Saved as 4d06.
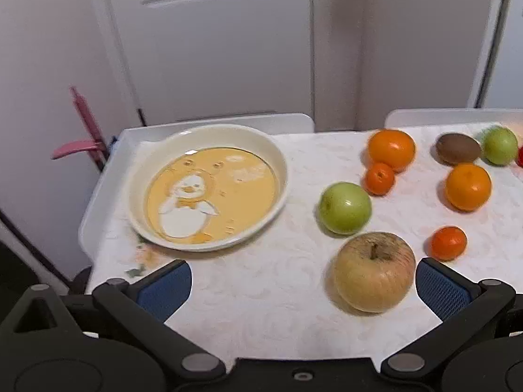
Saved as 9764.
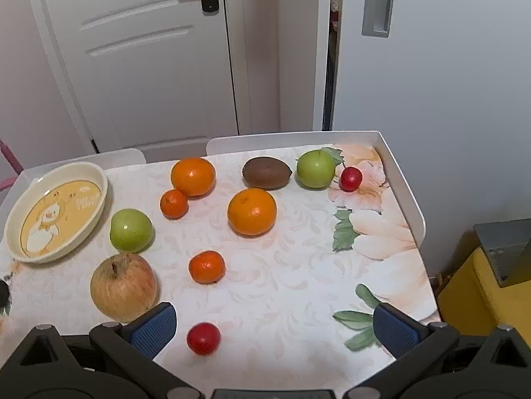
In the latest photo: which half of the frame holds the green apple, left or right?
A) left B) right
A
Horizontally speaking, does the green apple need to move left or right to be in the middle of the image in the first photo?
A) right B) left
B
